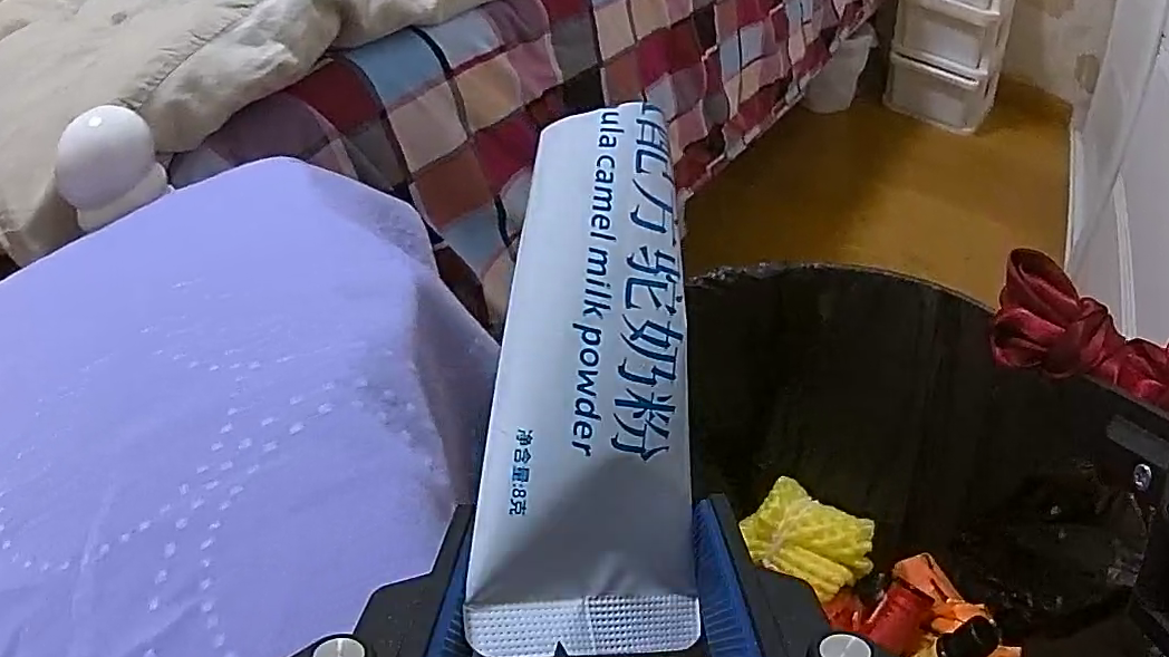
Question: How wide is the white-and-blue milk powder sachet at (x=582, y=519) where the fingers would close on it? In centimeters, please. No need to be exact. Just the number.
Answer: 3

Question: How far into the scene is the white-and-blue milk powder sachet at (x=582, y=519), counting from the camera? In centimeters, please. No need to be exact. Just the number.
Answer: 10

